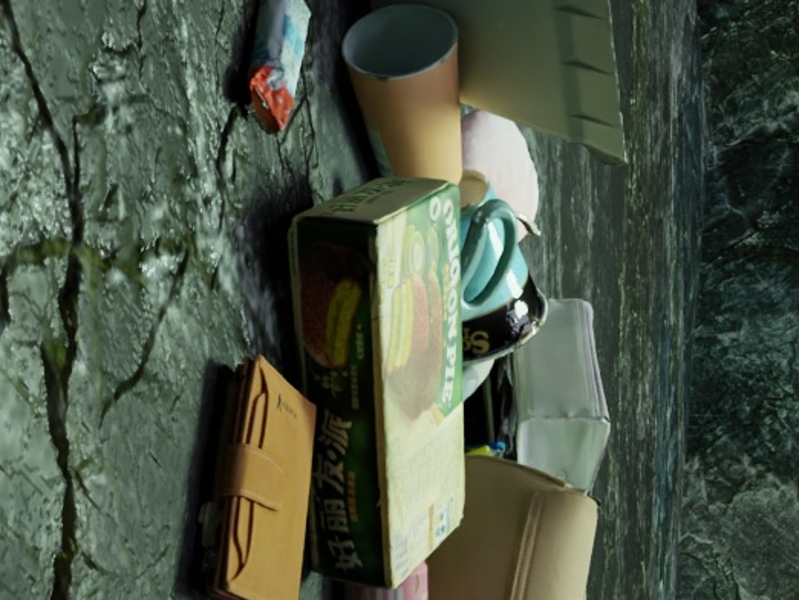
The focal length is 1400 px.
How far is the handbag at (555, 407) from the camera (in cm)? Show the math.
Opposite edges: (564, 299), (575, 489)
Real span ~ 18.0 cm
Span in pixels = sqrt((575 - 564)**2 + (489 - 299)**2) = 190 px
Depth = focal length * real span / span in pixels = 1400 * 18.0 / 190 = 132.6 cm
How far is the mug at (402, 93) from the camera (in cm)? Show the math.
Opposite edges: (399, 3), (404, 177)
Real span ~ 12.1 cm
Span in pixels = sqrt((404 - 399)**2 + (177 - 3)**2) = 174 px
Depth = focal length * real span / span in pixels = 1400 * 12.1 / 174 = 97.4 cm
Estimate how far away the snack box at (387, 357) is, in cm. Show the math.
Opposite edges: (372, 180), (382, 586)
Real span ~ 25.6 cm
Span in pixels = sqrt((382 - 372)**2 + (586 - 180)**2) = 406 px
Depth = focal length * real span / span in pixels = 1400 * 25.6 / 406 = 88.3 cm
